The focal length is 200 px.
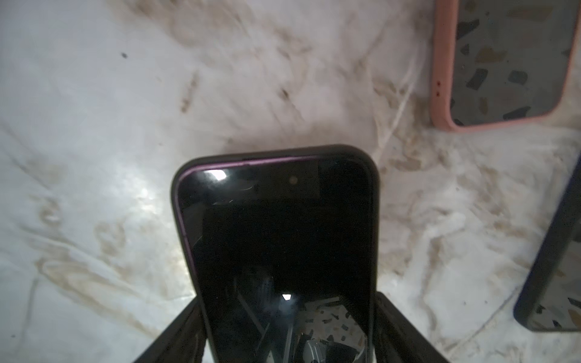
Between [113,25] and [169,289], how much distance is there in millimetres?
113

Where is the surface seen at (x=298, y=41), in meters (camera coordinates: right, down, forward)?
(0.006, -0.064, 0.093)

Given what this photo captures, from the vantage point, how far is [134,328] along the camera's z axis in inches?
4.27

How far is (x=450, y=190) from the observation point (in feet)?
0.403

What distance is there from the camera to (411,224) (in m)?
0.123

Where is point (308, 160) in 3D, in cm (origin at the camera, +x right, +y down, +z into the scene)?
(0.7, -0.9, 6.8)

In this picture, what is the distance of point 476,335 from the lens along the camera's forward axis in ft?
0.504

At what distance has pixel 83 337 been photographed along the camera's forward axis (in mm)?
105

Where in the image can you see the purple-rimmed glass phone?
[283,238]

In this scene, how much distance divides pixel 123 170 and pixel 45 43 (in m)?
0.050

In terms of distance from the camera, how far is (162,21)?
83mm

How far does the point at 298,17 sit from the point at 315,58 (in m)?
0.017

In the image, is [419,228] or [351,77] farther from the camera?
[419,228]

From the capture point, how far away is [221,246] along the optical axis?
7.6cm

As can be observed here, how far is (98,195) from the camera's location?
0.093 metres

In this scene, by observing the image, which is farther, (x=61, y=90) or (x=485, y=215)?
(x=485, y=215)

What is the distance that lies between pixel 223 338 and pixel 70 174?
94mm

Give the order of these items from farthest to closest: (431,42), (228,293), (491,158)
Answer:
(491,158) → (431,42) → (228,293)

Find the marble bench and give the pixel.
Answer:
(94,125)
